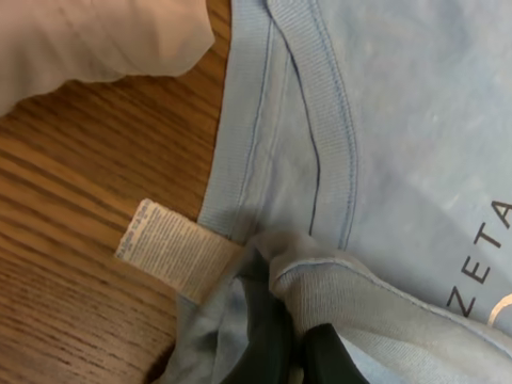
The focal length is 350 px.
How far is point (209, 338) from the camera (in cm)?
14.1
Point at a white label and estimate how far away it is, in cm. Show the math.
Position in the image: (175, 248)
Endpoints: (128, 224), (219, 275)
Span in pixels = √((219 − 128)² + (275 − 224)²) = 104 px
True span ≈ 4.2 cm
Depth = focal length × true span ÷ span in pixels = 350 × 4.2 ÷ 104 = 14.1 cm
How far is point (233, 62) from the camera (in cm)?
14.0
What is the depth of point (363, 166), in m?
0.153
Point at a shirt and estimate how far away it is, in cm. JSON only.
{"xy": [436, 128], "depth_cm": 15.7}
